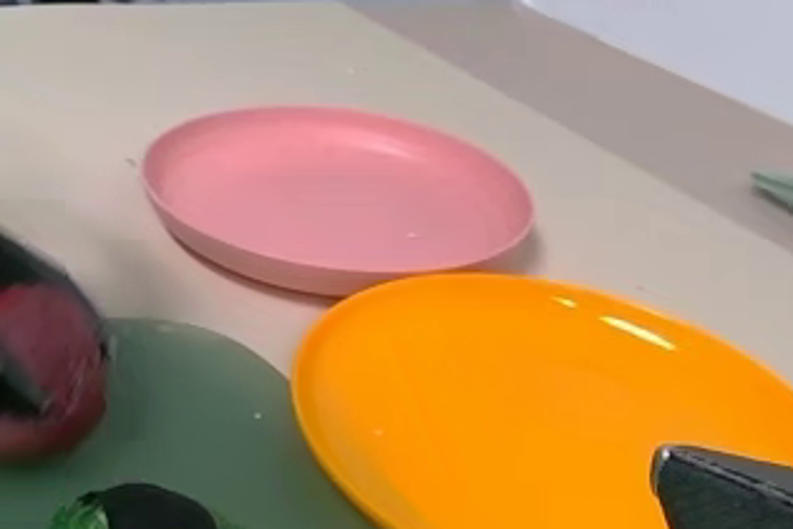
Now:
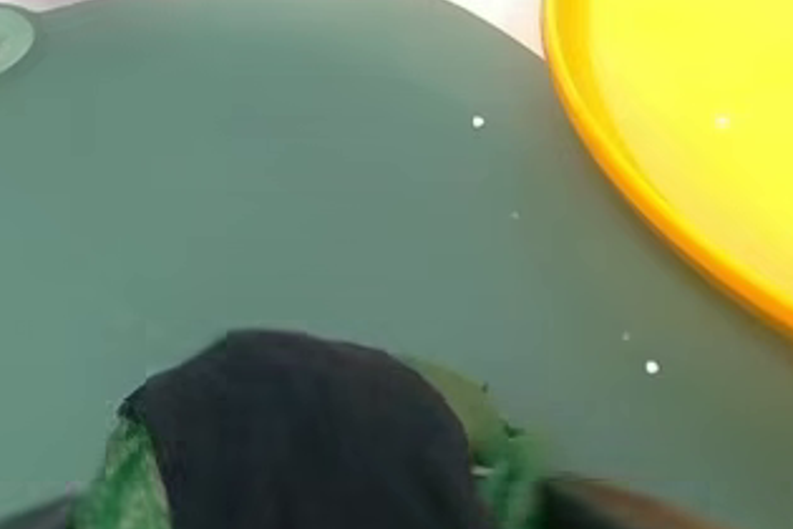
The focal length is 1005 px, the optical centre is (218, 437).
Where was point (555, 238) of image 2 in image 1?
[284, 474]
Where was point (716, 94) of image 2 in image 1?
[377, 418]
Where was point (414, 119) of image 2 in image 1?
[223, 409]
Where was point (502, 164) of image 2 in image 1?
[265, 437]
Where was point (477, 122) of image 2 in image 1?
[257, 416]
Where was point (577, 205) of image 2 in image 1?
[299, 461]
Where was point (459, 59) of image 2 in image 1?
[252, 382]
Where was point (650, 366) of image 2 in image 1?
out of view
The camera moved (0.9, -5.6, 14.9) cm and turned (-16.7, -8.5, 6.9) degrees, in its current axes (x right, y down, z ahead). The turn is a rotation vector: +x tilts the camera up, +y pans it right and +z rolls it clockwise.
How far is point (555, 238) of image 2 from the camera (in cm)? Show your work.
Same point in image 1: (284, 474)
Lens distortion: small
Without the rotation = (284, 474) rotated by (16.7, 8.5, -6.9) degrees = (428, 155)
Disparity in x = 428 - 555 = -127 px
Pixels from centre = 428 - 218 = 210 px
Depth = (focal length · move right - pixels from centre · move ahead) / disparity = (1005 · 0.9 - 210 · 14.9) / (-127) = (904.5 - 3129) / (-127) = -2224.5 / (-127) = 17.5 cm
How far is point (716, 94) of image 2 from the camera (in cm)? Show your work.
Same point in image 1: (377, 418)
Lens distortion: small
Without the rotation = (377, 418) rotated by (16.7, 8.5, -6.9) degrees = (526, 77)
Disparity in x = 526 - 716 = -190 px
Pixels from centre = 526 - 218 = 308 px
Depth = (focal length · move right - pixels from centre · move ahead) / disparity = (1005 · 0.9 - 308 · 14.9) / (-190) = (904.5 - 4589.2) / (-190) = -3684.7 / (-190) = 19.4 cm
